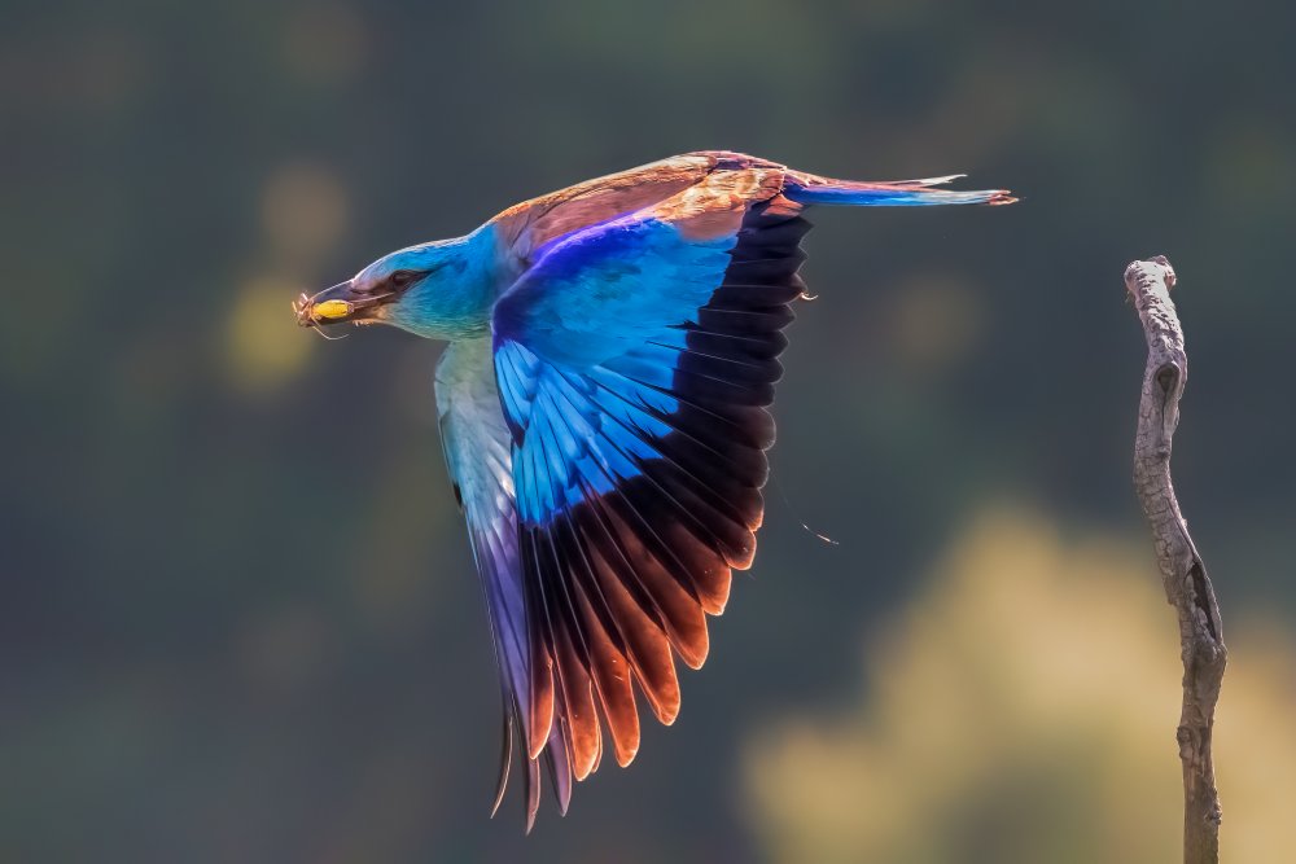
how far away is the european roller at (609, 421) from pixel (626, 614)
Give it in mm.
77 mm

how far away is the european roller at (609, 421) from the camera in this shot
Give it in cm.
96.9 cm

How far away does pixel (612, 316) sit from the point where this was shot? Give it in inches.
38.6 in

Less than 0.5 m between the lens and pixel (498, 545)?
No

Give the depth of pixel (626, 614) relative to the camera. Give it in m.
0.962 m

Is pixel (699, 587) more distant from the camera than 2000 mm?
No

